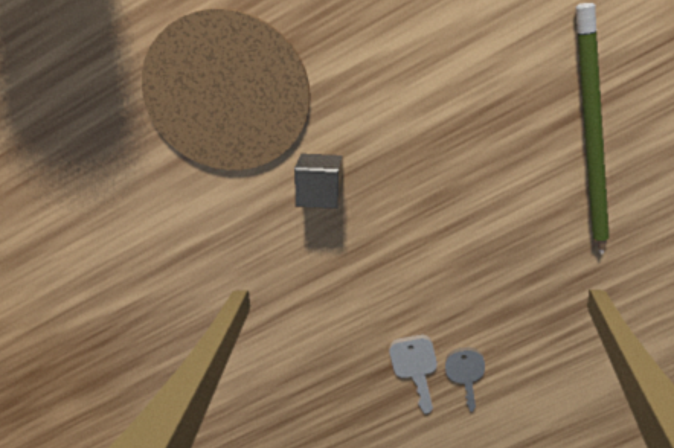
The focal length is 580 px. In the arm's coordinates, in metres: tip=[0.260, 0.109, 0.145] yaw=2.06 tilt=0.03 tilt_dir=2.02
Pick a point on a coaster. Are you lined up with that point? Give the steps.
Coaster: pixel (226, 89)
Spot straight below the gripper: (409, 121)
Offset right in the image ~ -0.096 m
Offset up in the image ~ 0.019 m
Image right, in the arm's axes = (cos(yaw), sin(yaw)) = (cos(2.06), sin(2.06)) = (-0.470, 0.883)
Image up, in the arm's axes = (-sin(yaw), cos(yaw)) = (-0.883, -0.470)
Move = offset right * image right + offset up * image up = -0.096 * (-0.470, 0.883) + 0.019 * (-0.883, -0.470) = (0.028, -0.094) m
Goal = tip + move = (0.260, 0.109) + (0.028, -0.094) = (0.288, 0.015) m
Distance to move = sqrt(0.028**2 + (-0.094)**2) = 0.098 m
Lined up (within 0.02 m)? 0.098 >= 0.02, so no
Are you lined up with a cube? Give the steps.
Cube: pixel (317, 182)
Spot straight below the gripper: (409, 121)
Offset right in the image ~ -0.049 m
Offset up in the image ~ -0.025 m
Image right, in the arm's axes = (cos(yaw), sin(yaw)) = (cos(2.06), sin(2.06)) = (-0.470, 0.883)
Image up, in the arm's axes = (-sin(yaw), cos(yaw)) = (-0.883, -0.470)
Move = offset right * image right + offset up * image up = -0.049 * (-0.470, 0.883) + (-0.025) * (-0.883, -0.470) = (0.045, -0.032) m
Goal = tip + move = (0.260, 0.109) + (0.045, -0.032) = (0.305, 0.077) m
Distance to move = sqrt(0.045**2 + (-0.032)**2) = 0.055 m
Lined up (within 0.02 m)? 0.055 >= 0.02, so no
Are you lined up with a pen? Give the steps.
Pen: pixel (593, 121)
Spot straight below the gripper: (409, 121)
Offset right in the image ~ 0.098 m
Offset up in the image ~ 0.002 m
Image right, in the arm's axes = (cos(yaw), sin(yaw)) = (cos(2.06), sin(2.06)) = (-0.470, 0.883)
Image up, in the arm's axes = (-sin(yaw), cos(yaw)) = (-0.883, -0.470)
Move = offset right * image right + offset up * image up = 0.098 * (-0.470, 0.883) + 0.002 * (-0.883, -0.470) = (-0.048, 0.086) m
Goal = tip + move = (0.260, 0.109) + (-0.048, 0.086) = (0.212, 0.195) m
Distance to move = sqrt((-0.048)**2 + 0.086**2) = 0.098 m
Lined up (within 0.02 m)? 0.098 >= 0.02, so no
